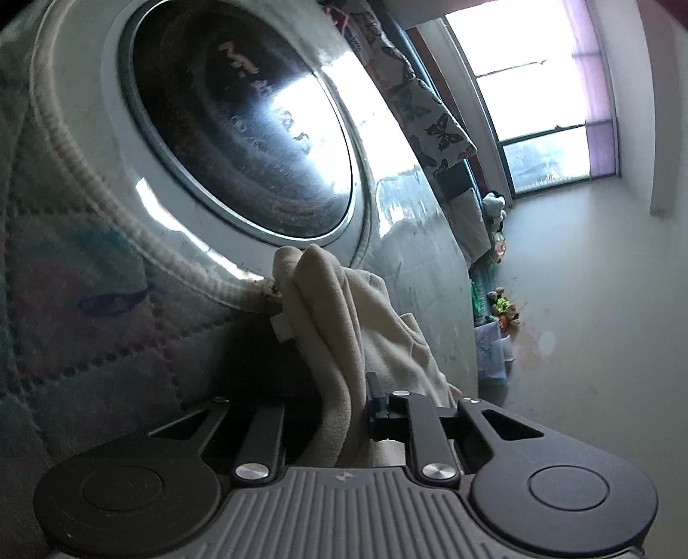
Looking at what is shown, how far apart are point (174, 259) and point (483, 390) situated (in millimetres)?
2344

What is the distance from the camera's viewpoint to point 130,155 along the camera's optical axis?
9.0 cm

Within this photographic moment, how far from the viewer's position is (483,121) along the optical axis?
7.024 feet

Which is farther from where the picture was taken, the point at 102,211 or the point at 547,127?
the point at 547,127

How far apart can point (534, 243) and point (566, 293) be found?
1.949 ft

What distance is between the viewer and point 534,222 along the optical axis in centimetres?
252.9

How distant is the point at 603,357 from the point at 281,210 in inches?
94.10

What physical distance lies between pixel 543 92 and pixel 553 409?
8.153 ft

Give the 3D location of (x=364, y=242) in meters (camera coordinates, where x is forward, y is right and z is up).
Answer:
(0.256, 0.015, 0.050)

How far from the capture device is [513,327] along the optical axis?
222.0 cm

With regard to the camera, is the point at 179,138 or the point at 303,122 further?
the point at 303,122

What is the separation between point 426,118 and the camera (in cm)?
153.5

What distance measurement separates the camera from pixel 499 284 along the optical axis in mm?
2474

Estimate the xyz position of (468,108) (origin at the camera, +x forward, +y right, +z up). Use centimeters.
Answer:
(207.3, 97.6, 156.7)

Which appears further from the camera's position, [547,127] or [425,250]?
[547,127]

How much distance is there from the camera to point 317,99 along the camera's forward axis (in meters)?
0.237

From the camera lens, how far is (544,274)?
88.70 inches
